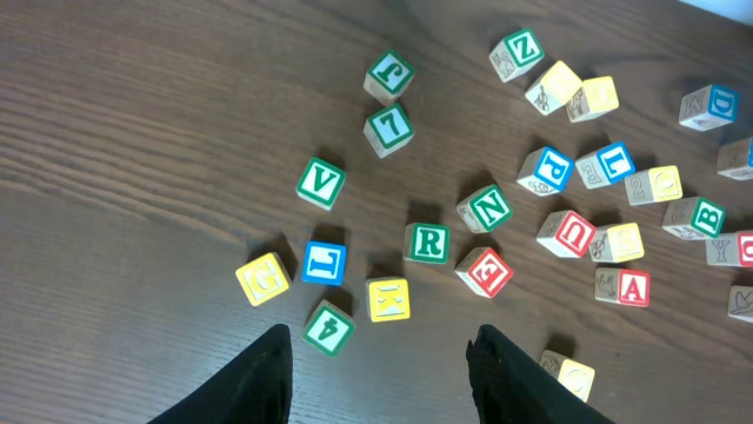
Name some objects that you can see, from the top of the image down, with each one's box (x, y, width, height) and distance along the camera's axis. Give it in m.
green letter block: [489, 28, 56, 54], 0.330 m
green letter block: [364, 51, 50, 55], 0.311 m
yellow letter block: [525, 61, 56, 54], 0.331 m
yellow letter block: [567, 77, 52, 45], 0.336 m
blue letter block: [708, 85, 31, 36], 0.354 m
green letter block: [364, 104, 50, 54], 0.306 m
blue letter block: [597, 141, 38, 43], 0.333 m
blue letter block: [534, 147, 40, 45], 0.323 m
green letter block: [296, 158, 50, 53], 0.294 m
yellow letter block: [648, 166, 34, 35], 0.338 m
green letter block: [457, 185, 56, 48], 0.311 m
green letter block: [662, 197, 64, 43], 0.338 m
yellow letter block: [607, 223, 38, 40], 0.326 m
green letter block: [404, 224, 45, 40], 0.302 m
blue letter block: [301, 241, 46, 45], 0.289 m
red letter block: [455, 247, 59, 51], 0.306 m
yellow letter block: [235, 253, 56, 53], 0.282 m
yellow letter block: [366, 277, 45, 46], 0.293 m
green letter block: [302, 300, 53, 57], 0.285 m
yellow letter block: [540, 350, 55, 52], 0.309 m

